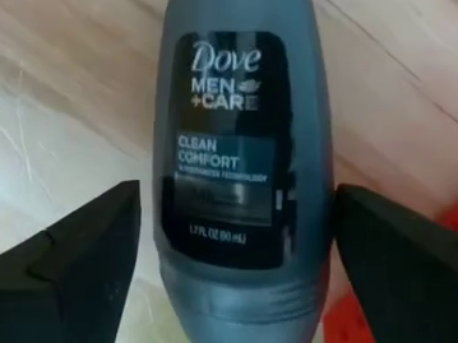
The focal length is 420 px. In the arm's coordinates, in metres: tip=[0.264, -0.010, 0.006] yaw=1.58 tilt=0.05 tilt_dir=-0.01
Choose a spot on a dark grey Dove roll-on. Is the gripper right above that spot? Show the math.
Dark grey Dove roll-on: at (232, 111)
Where the gripper would land: (237, 195)
Gap right in the image: about -0.004 m
Gap up in the image: about 0.028 m
Image right, in the arm's axes = (cos(yaw), sin(yaw)) = (cos(1.58), sin(1.58)) = (-0.009, 1.000)
Image up, in the arm's axes = (-sin(yaw), cos(yaw)) = (-1.000, -0.009)
Move = gap right * image right + gap up * image up = -0.004 * (-0.009, 1.000) + 0.028 * (-1.000, -0.009) = (-0.028, -0.004) m
Target = tip + move = (0.264, -0.010) + (-0.028, -0.004) = (0.236, -0.014) m
Length of the move = sqrt((-0.028)^2 + (-0.004)^2) = 0.028 m
Lined up (within 0.02 m)? 0.028 >= 0.02, so no
